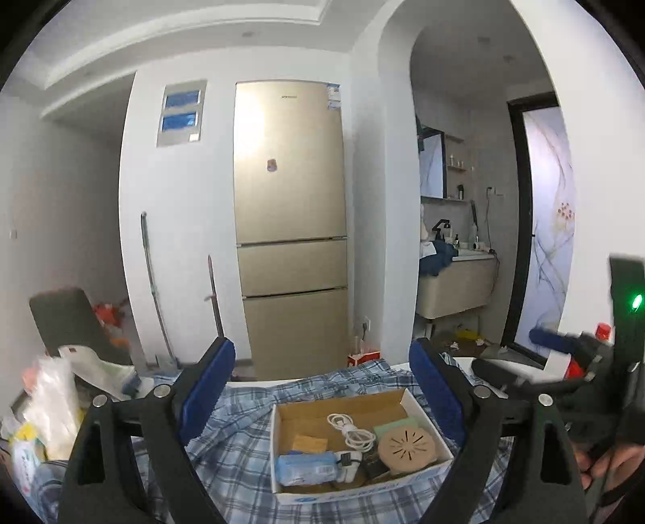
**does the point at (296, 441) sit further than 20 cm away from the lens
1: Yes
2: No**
1

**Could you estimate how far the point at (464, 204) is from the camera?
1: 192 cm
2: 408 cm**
1

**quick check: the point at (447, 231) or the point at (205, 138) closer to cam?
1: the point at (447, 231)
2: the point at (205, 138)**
2

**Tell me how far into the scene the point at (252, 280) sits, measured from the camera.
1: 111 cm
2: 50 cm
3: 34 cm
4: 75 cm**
1

